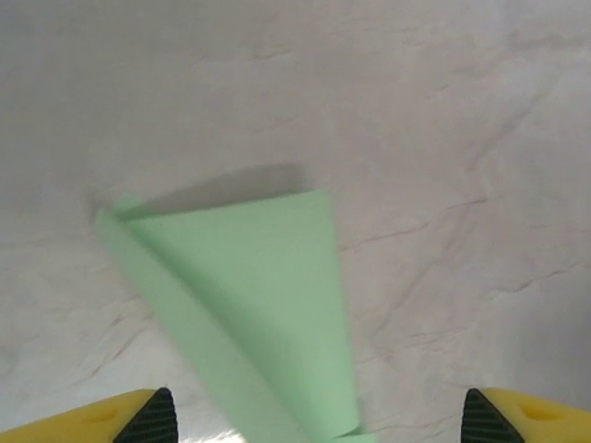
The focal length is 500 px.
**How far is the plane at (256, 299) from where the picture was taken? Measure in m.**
Roughly 0.196 meters.

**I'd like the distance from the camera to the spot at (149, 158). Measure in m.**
Roughly 0.178 meters from the viewpoint.

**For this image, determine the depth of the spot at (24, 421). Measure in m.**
Estimated at 0.165 meters.

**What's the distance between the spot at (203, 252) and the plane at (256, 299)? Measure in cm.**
Roughly 2.8 centimeters in a straight line.

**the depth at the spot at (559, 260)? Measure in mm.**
About 266 millimeters.

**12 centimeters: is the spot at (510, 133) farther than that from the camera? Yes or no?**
Yes.

